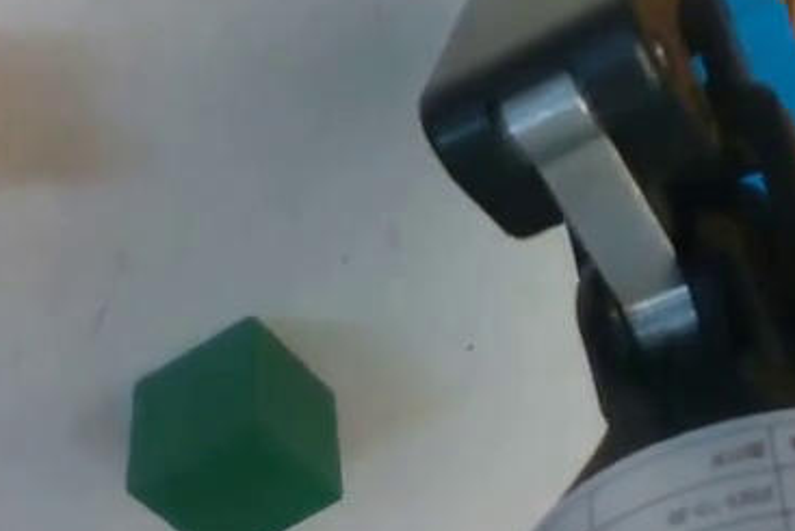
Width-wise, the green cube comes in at 0.075 meters.
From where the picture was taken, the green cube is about 0.413 meters away.
